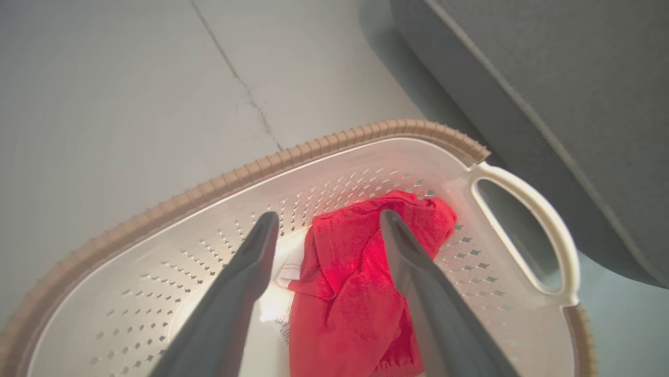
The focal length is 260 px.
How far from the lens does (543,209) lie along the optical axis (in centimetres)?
13.7

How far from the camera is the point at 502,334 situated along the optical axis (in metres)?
0.190

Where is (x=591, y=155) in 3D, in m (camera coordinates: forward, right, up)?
(0.235, 0.247, 0.043)

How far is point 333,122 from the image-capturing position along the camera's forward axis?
1.237ft

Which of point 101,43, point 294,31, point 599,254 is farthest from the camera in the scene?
point 294,31

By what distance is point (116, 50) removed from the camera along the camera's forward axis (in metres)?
0.323

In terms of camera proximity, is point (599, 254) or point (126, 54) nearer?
point (599, 254)

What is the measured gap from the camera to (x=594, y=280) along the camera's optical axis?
1.080ft

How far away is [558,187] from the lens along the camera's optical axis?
27.1cm

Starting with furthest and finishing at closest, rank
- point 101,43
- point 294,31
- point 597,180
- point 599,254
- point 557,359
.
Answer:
point 294,31, point 101,43, point 599,254, point 597,180, point 557,359

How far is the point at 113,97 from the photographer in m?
0.304

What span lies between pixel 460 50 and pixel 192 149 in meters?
0.337

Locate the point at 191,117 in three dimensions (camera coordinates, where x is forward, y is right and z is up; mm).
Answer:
(324, -186, 106)

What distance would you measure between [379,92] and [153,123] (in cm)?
29.1

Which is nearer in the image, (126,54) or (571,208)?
(571,208)

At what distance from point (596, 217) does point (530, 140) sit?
10.4 centimetres

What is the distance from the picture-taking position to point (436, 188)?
0.198m

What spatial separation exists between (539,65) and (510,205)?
0.602 feet

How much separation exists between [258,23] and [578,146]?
0.459 meters

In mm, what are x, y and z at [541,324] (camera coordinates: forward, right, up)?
(165, 138, -84)

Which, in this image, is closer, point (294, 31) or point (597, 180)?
point (597, 180)

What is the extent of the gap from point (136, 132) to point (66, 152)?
0.074m

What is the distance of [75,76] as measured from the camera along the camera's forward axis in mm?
298
